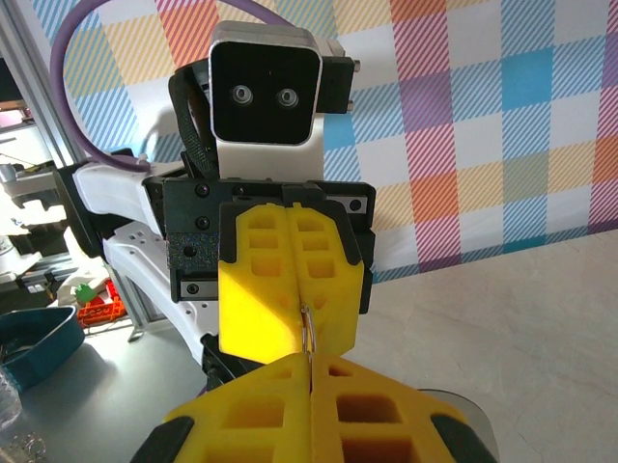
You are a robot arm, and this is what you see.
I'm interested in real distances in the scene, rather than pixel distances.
The Euclidean distance from the spot at (34, 144) to the spot at (27, 398) measures 51.2 centimeters.
The camera sees the spot at (27, 398) at a depth of 61.0 centimeters.
In the depth comparison of the spot at (139, 290) and the spot at (129, 219), the closer one is the spot at (129, 219).
Comparing the spot at (314, 293) with the spot at (34, 144), the nearer to the camera is the spot at (314, 293).
The spot at (479, 160) has a depth from the camera of 68.9 centimeters.
Measured from the camera, the spot at (435, 202) is 71.4 centimeters away.
